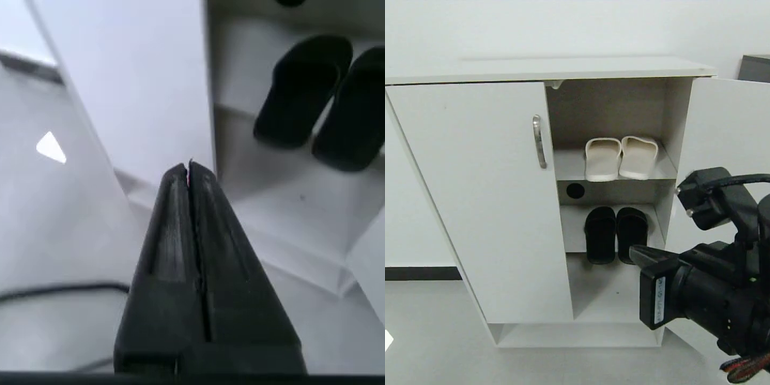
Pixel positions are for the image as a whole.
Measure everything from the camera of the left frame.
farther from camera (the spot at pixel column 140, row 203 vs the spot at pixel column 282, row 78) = the spot at pixel column 140, row 203
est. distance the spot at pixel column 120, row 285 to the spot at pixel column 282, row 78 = 50.6 centimeters
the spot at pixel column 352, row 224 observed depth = 59.9 centimeters
